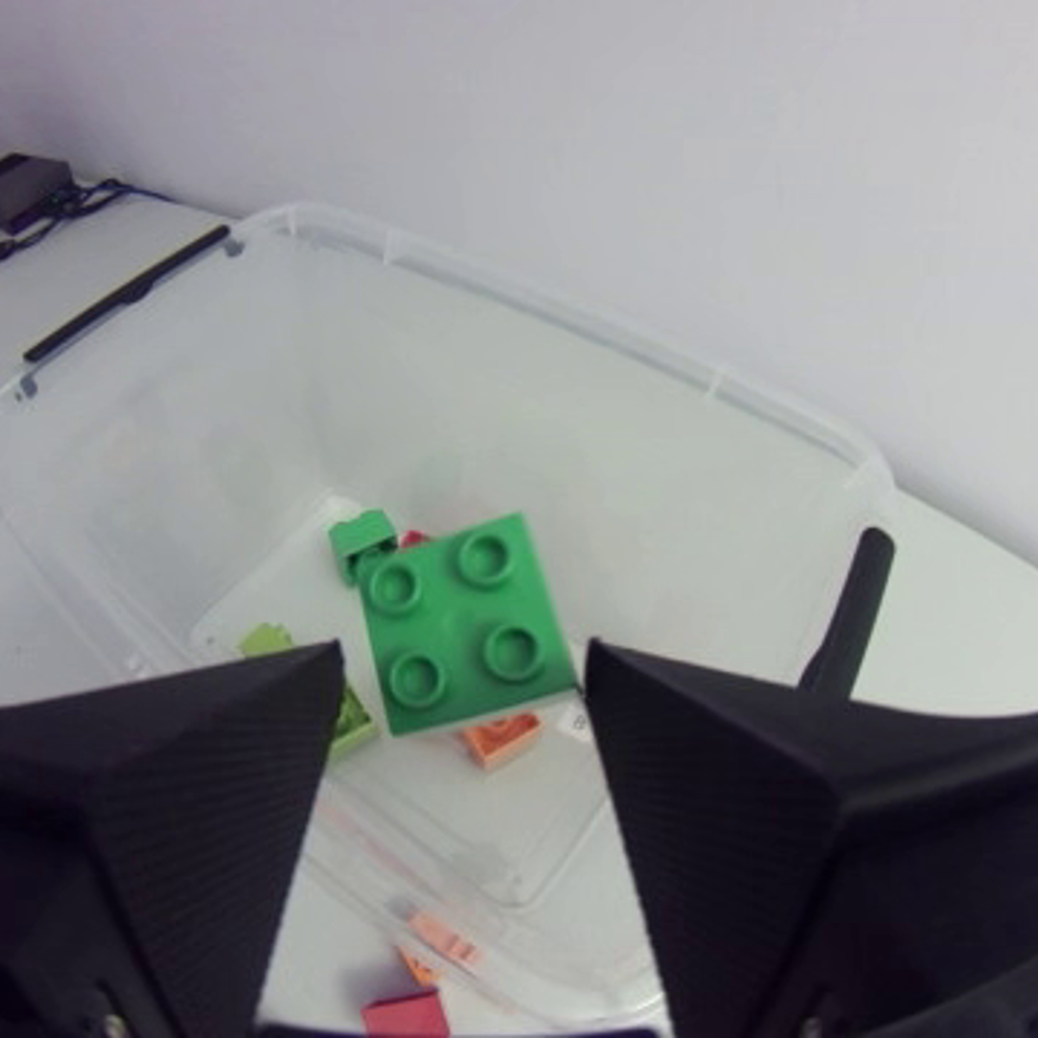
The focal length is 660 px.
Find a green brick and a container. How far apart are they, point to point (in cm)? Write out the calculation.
Green brick: pixel (471, 650), depth ≈ 10.7 cm
Container: pixel (341, 376), depth ≈ 32.2 cm
Difference across the image ≈ 10.5 cm
Depth difference = 32.2 - 10.7 = 21.5 cm
Distance = √(difference across the image² + depth difference²) = √(10.5² + 21.5²) = 23.9 cm
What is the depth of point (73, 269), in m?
0.593
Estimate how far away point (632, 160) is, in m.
0.387
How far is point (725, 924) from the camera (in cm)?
6.4
